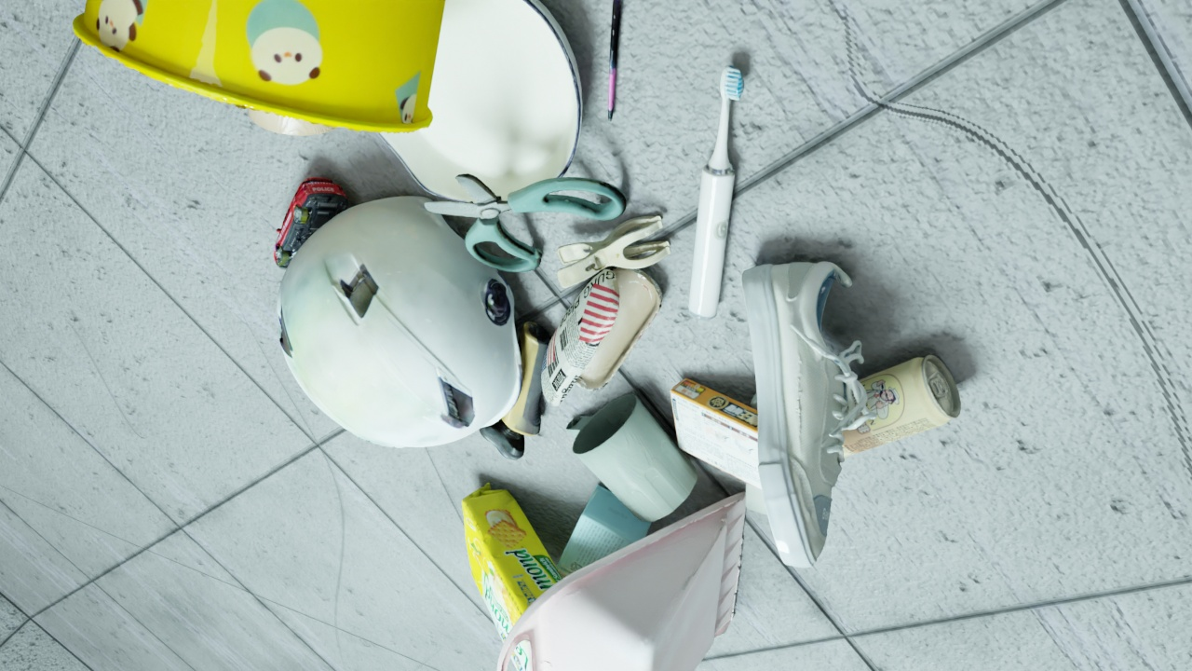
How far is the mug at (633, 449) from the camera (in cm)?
87.5
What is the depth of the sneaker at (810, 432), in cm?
67.1
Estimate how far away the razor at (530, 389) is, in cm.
89.1
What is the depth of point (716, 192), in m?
0.68
